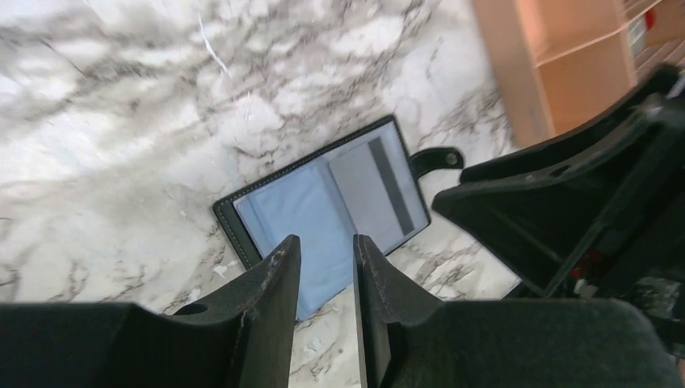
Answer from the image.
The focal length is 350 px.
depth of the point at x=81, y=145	7.3 in
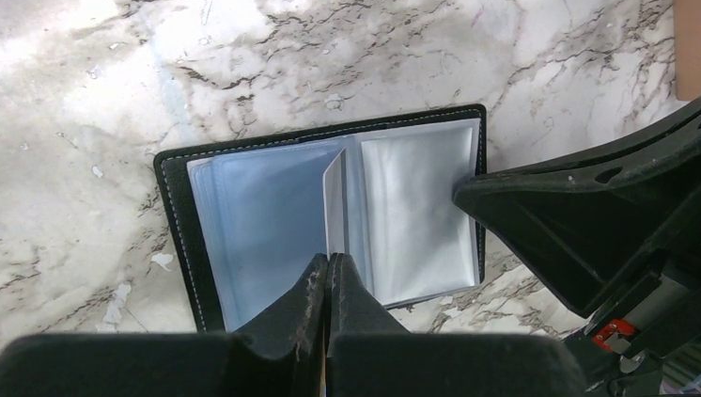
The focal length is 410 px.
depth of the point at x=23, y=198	5.9 in
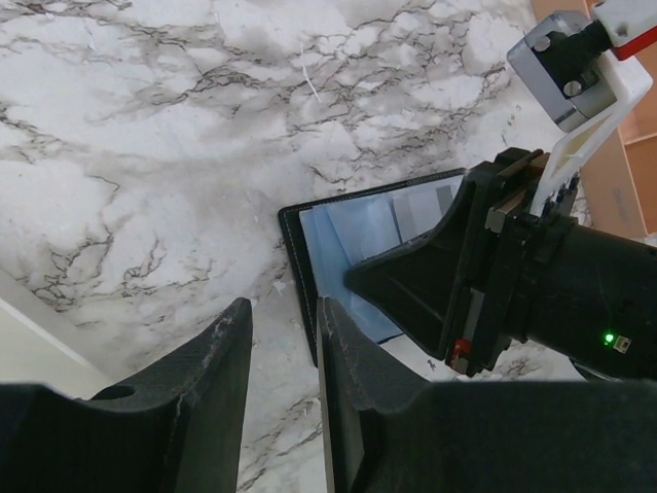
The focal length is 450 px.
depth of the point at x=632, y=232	15.7 in
